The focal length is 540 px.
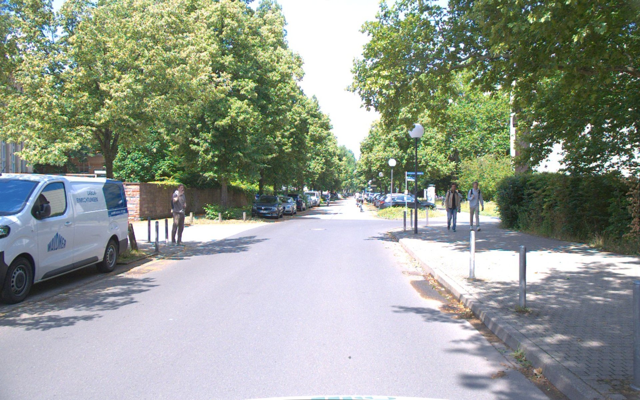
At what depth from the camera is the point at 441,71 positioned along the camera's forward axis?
1611cm

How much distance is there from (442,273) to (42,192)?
23.3 ft

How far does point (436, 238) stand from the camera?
17.7 metres

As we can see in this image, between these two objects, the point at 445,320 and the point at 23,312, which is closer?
the point at 445,320

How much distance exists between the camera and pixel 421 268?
1179 centimetres

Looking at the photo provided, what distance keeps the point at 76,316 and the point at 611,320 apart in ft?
22.1

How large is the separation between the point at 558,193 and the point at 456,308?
11.0 meters

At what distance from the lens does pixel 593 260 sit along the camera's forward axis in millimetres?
11275

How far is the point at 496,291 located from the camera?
26.7 feet

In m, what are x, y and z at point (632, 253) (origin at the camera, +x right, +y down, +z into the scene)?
(6.95, 1.23, 12.15)

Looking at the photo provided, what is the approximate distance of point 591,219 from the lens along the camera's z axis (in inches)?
664

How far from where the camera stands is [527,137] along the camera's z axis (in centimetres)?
2489

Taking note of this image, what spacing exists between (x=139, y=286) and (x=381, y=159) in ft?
128

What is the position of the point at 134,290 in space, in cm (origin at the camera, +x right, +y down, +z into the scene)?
(-322, 150, 908)

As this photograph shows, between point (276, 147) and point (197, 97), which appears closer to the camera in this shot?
point (197, 97)

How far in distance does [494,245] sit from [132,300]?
10.4m

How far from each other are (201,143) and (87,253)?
64.5 ft

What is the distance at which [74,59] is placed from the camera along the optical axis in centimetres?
1219

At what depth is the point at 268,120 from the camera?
31398 millimetres

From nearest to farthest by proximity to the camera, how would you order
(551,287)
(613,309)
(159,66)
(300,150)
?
(613,309)
(551,287)
(159,66)
(300,150)

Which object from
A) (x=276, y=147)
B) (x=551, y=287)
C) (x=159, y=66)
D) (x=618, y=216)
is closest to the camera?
(x=551, y=287)

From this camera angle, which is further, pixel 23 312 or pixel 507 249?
pixel 507 249

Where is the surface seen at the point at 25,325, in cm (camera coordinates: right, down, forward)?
(-376, 154, 675)
